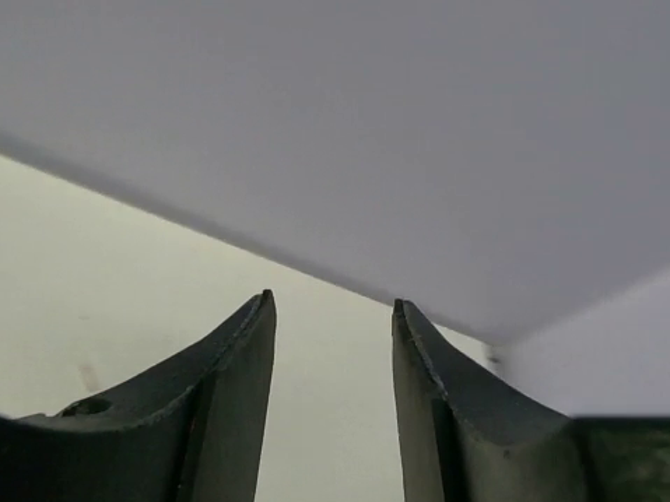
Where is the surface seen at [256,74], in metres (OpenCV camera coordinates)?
(-0.071, -0.160, 0.497)

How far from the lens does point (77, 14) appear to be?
446mm

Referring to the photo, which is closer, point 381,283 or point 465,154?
point 465,154

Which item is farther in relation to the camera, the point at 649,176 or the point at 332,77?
the point at 649,176

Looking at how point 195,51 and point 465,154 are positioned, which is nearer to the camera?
point 195,51

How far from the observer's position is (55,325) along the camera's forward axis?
513 millimetres

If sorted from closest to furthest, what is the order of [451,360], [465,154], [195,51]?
[451,360], [195,51], [465,154]

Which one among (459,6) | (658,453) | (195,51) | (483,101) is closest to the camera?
(658,453)

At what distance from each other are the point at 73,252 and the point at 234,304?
181mm

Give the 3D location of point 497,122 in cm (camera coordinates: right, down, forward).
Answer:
(16.5, -13.1, 54.8)

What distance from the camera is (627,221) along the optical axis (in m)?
0.688

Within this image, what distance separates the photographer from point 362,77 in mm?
502

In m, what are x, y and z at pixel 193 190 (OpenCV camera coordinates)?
(-0.158, -0.068, 0.619)

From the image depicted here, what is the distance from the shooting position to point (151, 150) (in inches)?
22.31

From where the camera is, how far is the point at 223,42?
0.470 meters

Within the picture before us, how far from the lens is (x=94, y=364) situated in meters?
0.517

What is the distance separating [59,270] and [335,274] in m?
0.349

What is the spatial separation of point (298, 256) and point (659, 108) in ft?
1.469

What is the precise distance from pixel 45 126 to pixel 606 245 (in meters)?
0.686

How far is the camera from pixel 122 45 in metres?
0.469

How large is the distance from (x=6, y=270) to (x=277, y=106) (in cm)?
29.2

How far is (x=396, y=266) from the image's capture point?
75.2cm

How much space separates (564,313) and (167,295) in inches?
23.69
